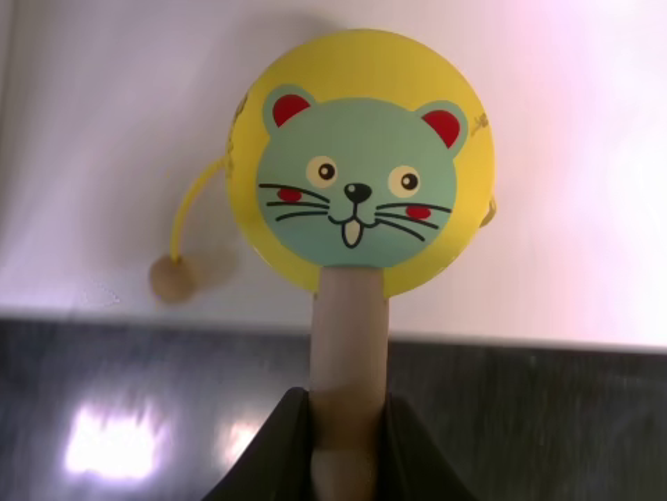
Q: depth from camera for the white shelf at pixel <626, 210>
Answer in cm. Digits only.
A: 17.1
Q: Tell me the distance from the viewpoint to the rattle drum at pixel <359, 162>. Answer in cm. Digits only.
A: 7.8
Q: Which one is closer up, the black worktop at pixel <598, 418> or the spot at pixel <40, 102>?
A: spot at pixel <40, 102>
